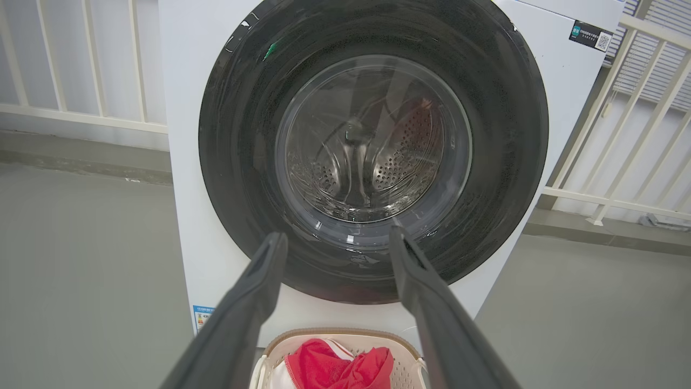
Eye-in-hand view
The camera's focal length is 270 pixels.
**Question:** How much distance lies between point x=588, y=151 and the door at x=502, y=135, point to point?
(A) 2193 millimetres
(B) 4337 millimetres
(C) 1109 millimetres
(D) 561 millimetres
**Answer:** (C) 1109 millimetres

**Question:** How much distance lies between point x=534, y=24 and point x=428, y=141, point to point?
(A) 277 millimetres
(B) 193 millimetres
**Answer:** (B) 193 millimetres

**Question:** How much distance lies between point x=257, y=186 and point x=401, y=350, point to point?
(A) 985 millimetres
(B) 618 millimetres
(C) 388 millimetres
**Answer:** (C) 388 millimetres

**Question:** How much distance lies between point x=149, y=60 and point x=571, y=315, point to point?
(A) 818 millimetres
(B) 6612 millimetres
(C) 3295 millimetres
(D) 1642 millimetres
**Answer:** (D) 1642 millimetres

